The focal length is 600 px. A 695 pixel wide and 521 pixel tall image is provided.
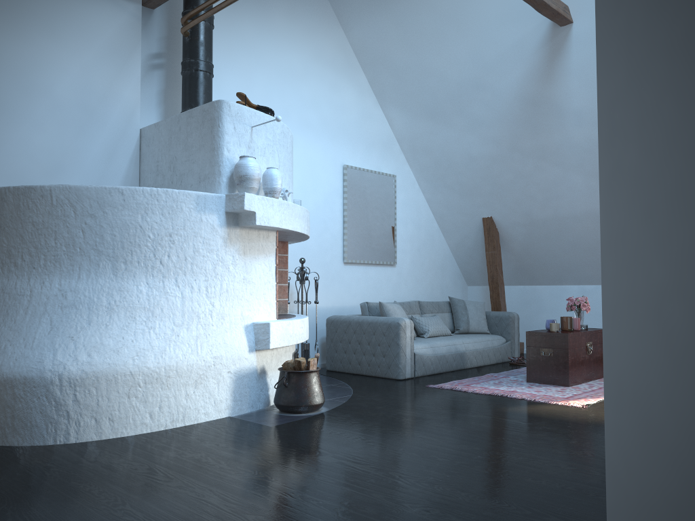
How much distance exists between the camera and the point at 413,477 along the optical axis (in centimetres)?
286

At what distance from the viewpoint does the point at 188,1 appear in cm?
538

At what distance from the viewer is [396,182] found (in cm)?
796

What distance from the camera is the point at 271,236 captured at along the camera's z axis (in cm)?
477

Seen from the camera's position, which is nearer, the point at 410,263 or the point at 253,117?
the point at 253,117

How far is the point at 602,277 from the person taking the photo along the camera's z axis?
909 millimetres

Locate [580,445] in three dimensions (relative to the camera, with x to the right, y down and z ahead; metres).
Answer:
(1.34, 1.06, 3.45)

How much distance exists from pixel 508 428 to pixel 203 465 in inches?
76.4

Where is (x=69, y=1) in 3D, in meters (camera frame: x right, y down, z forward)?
(-2.24, -2.09, 4.85)

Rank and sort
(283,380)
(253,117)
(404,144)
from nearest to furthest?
(283,380) → (253,117) → (404,144)

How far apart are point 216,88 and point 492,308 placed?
15.0 feet

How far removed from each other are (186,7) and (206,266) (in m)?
2.60

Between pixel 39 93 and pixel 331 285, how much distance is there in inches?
144

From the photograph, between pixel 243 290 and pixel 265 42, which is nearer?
pixel 243 290

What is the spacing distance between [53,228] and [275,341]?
1716mm

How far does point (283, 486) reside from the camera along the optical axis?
2.74 metres

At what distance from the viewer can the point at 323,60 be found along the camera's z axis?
23.4ft

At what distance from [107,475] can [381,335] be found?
139 inches

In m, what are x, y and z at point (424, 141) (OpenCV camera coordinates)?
(1.00, -1.55, 7.82)

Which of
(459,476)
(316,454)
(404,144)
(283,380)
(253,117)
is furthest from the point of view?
(404,144)

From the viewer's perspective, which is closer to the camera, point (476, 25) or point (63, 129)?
point (63, 129)

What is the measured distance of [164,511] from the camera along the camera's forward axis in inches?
95.9

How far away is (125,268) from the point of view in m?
4.00
